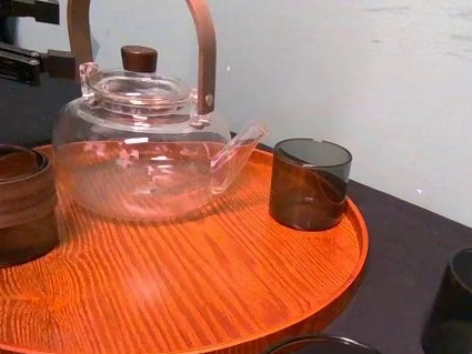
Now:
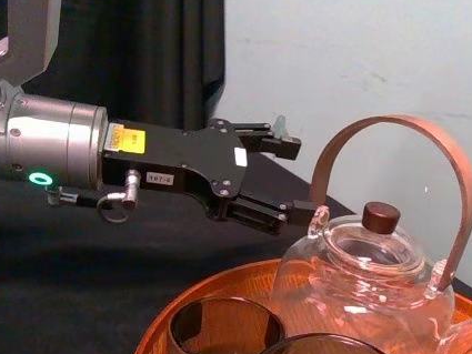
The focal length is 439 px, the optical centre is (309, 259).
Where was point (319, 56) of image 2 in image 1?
out of view
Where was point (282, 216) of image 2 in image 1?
[34, 62]
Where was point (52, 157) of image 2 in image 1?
out of view
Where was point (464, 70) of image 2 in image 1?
out of view
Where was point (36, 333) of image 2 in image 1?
out of view
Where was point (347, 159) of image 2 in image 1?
hidden
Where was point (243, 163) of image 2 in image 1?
out of view
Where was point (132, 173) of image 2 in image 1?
out of view
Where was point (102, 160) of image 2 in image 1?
out of view
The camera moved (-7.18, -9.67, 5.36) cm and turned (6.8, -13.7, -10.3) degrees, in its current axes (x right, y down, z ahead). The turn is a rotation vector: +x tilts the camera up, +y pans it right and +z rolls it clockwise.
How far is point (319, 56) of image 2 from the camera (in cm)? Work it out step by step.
Match in image 1: out of view, so can't triangulate
Depth ≈ 67.5 cm
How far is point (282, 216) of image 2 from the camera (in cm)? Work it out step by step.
Match in image 1: (34, 62)
Lens distortion: small
With the camera's turn undone = (34, 62) rotated by (-6.8, 13.7, 10.3) degrees = (200, 107)
Parallax in y = 107 - 216 = -109 px
Pixels from centre = 107 - 259 = -152 px
Depth = (focal length * move down - pixels from centre * move ahead) / parallax = (439 * (-9.67) - (-152) * 5.36) / (-109) = (-4245.13 - (-814.72)) / (-109) = -3430.41 / (-109) = 31.5 cm
